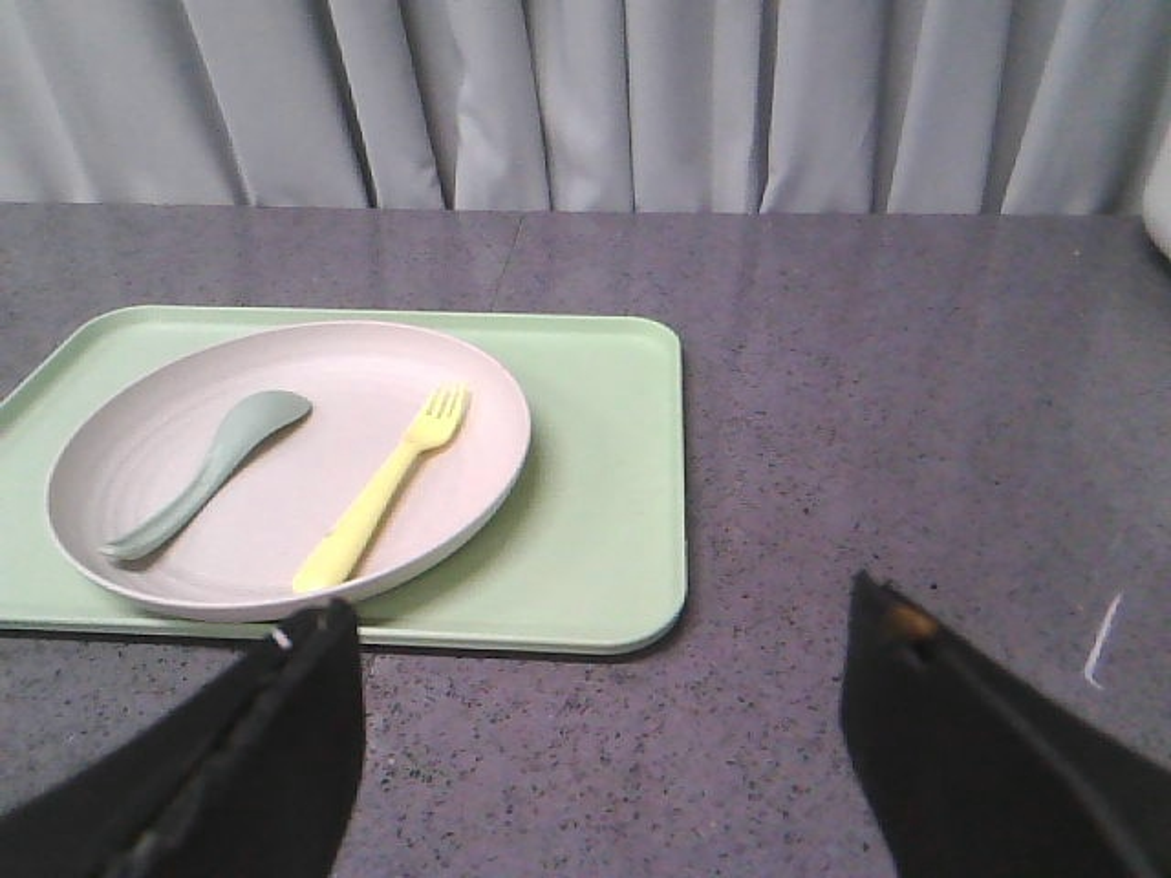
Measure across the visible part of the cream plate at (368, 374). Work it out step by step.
Physical size: about 21.9 cm
Edge pixels: (52, 524), (530, 415)
Size in pixels = sqrt((530 - 52)^2 + (524 - 415)^2) = 490 px
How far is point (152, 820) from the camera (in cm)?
6.9
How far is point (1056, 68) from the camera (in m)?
0.65
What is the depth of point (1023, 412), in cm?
50.0
